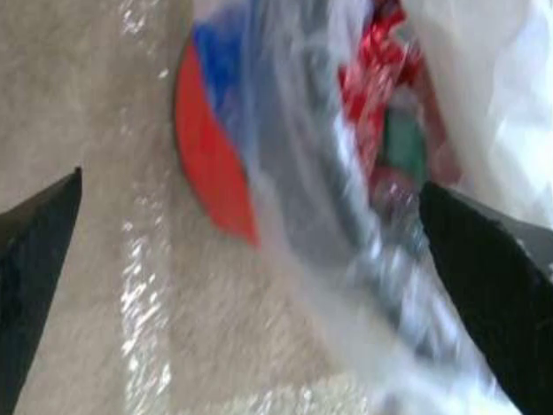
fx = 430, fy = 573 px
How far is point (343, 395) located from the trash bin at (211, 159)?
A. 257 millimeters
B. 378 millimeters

A

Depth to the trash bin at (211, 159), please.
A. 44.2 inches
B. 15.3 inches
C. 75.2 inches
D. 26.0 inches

B

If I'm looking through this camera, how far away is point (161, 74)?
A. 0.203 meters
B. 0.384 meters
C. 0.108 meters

B

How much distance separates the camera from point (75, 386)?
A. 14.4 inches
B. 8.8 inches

A

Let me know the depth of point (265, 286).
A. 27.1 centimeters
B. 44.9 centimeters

B

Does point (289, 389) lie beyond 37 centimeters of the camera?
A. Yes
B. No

A

